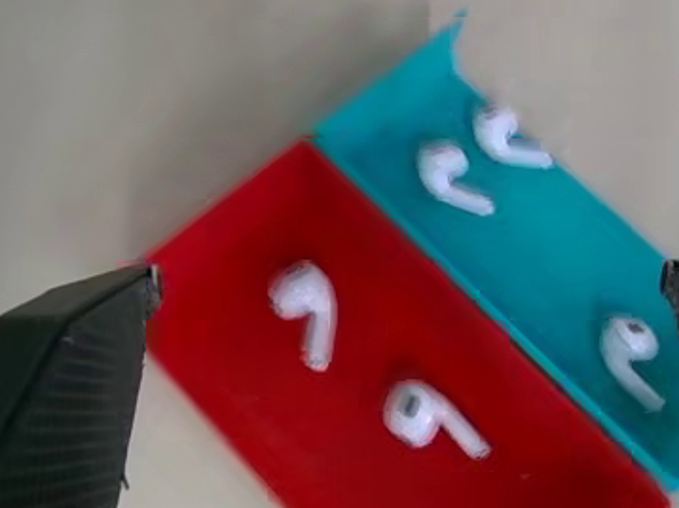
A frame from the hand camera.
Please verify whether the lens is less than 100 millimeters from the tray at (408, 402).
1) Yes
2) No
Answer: 2)
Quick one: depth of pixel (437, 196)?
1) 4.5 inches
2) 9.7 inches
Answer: 2)
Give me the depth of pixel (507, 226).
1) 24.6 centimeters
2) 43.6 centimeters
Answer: 1)
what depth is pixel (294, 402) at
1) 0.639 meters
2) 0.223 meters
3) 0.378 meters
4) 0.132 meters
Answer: 2)
